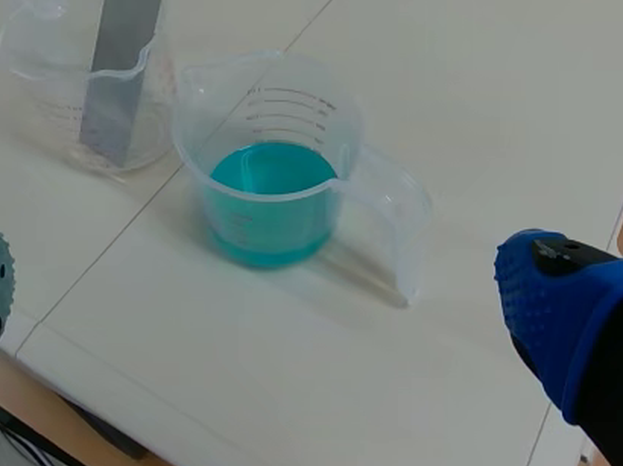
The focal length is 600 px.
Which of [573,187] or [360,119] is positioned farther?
[573,187]

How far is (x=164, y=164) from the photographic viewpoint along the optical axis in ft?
1.273

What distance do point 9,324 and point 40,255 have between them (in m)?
0.045

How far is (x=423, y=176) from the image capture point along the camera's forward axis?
38.8 centimetres

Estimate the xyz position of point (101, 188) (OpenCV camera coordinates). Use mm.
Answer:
(-134, -28, 379)

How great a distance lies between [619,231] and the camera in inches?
14.53

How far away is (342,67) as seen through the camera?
0.441 meters

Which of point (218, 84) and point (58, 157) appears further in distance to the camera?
point (58, 157)

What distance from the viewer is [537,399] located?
1.013 feet

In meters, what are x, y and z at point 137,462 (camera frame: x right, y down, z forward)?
(-0.145, 0.191, 0.490)

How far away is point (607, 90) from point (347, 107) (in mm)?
233

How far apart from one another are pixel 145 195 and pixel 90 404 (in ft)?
0.438

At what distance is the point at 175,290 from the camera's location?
13.37 inches

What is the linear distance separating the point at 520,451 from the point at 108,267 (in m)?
0.245

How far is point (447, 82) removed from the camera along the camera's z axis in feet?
1.424

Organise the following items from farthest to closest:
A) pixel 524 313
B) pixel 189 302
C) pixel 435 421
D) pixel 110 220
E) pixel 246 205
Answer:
pixel 110 220 → pixel 189 302 → pixel 435 421 → pixel 246 205 → pixel 524 313

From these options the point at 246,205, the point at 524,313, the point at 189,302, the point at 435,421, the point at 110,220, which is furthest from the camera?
the point at 110,220

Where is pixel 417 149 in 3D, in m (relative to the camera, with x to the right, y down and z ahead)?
(0.071, -0.056, 0.400)

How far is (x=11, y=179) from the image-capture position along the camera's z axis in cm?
38.2

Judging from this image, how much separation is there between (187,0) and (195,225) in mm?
221

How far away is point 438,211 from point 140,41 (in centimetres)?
20.6

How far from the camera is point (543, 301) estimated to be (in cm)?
10.1
